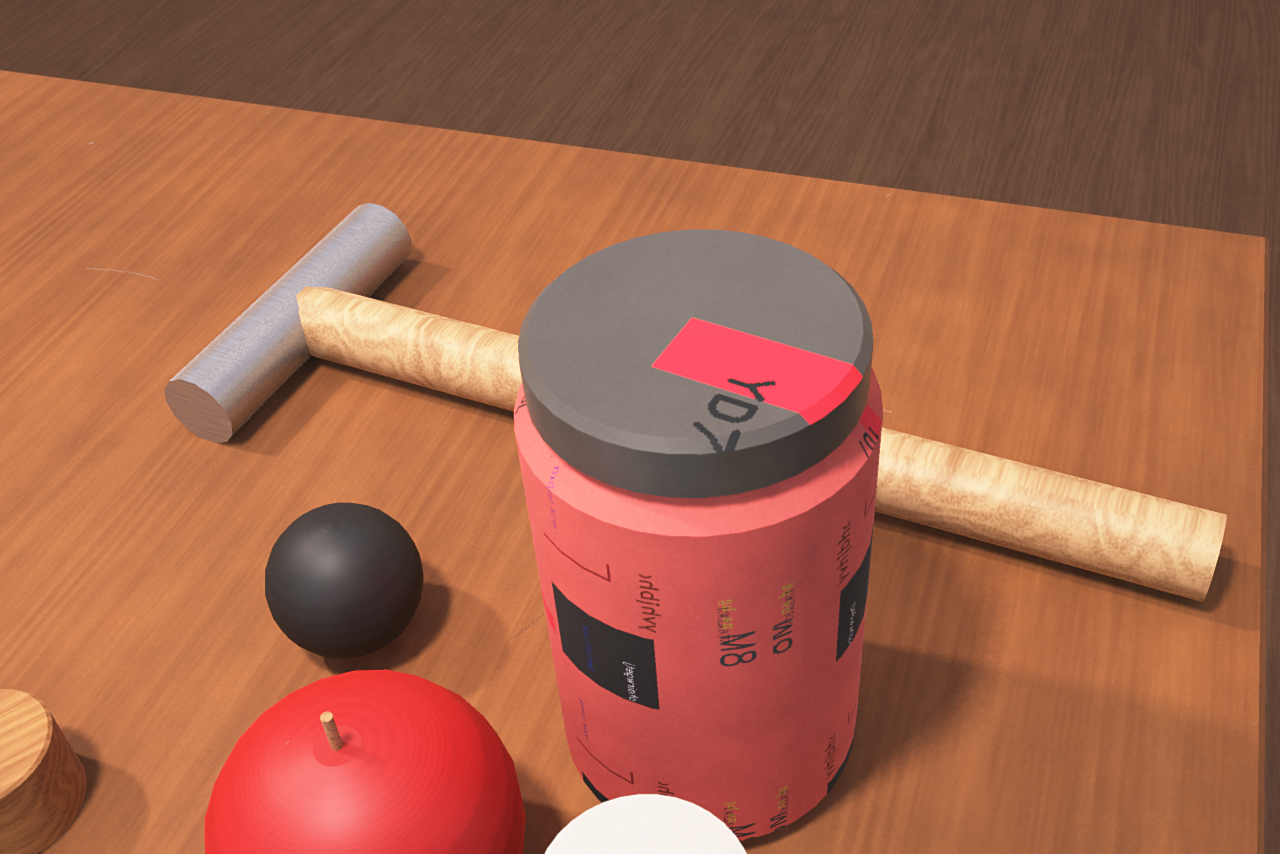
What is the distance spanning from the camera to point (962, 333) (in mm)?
458

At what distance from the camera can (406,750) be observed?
0.271 metres

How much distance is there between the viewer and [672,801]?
0.605 ft

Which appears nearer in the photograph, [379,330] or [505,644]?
[505,644]

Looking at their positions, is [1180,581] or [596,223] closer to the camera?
[1180,581]

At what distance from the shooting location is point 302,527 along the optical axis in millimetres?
350

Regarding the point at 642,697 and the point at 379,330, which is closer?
the point at 642,697

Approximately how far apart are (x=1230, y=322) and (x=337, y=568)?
0.314 m

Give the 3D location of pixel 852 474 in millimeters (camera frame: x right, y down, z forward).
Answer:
(40, 9, 249)

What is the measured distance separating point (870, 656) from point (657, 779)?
8.6 centimetres

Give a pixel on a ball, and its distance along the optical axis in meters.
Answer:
(343,580), 0.341 meters

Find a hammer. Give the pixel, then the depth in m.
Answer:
[491,376], 0.426 m

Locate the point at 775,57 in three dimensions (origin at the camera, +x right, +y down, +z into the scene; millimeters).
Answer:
(245, -669, 2372)

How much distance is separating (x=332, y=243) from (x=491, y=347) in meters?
0.089

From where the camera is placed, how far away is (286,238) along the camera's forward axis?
0.528 metres

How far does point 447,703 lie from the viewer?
28.8cm

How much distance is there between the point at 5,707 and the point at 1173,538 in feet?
1.007

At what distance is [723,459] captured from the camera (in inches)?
9.12

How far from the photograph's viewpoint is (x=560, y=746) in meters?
0.343
